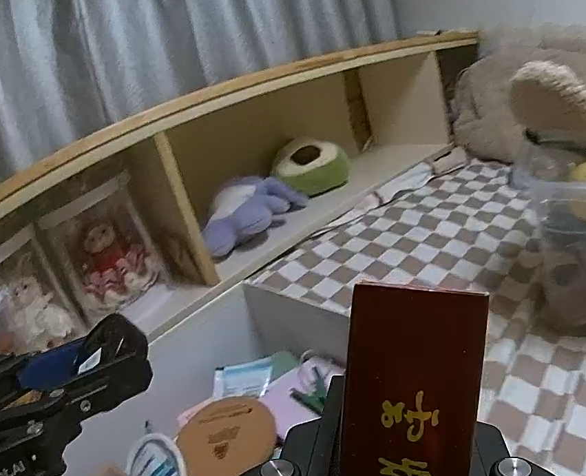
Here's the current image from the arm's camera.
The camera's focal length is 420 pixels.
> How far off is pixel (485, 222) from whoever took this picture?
66.5 cm
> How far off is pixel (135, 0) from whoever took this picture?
77.5 cm
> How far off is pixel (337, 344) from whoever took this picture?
37.8 cm
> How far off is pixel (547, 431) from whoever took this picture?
30.0 cm
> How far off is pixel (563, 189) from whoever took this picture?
32.1 cm
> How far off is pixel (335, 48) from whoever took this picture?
112.7 cm
